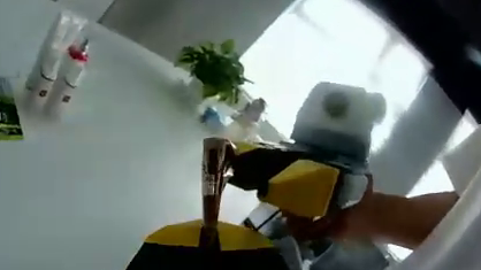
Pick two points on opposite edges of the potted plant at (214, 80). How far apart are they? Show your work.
Actual size ≈ 29.7 cm
Endpoints: (202, 44), (221, 100)
Size in pixels = √((221 - 202)² + (100 - 44)²) = 59 px
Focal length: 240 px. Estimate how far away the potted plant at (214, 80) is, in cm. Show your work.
Distance from the camera = focal length × actual size / size in pixels = 240 × 29.7 / 59 = 120.8 cm
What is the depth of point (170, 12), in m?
2.945
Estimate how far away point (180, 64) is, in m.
1.240
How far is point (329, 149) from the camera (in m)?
0.195
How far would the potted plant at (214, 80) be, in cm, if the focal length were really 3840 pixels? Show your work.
Distance from the camera = focal length × actual size / size in pixels = 3840 × 29.7 / 59 = 1933.0 cm
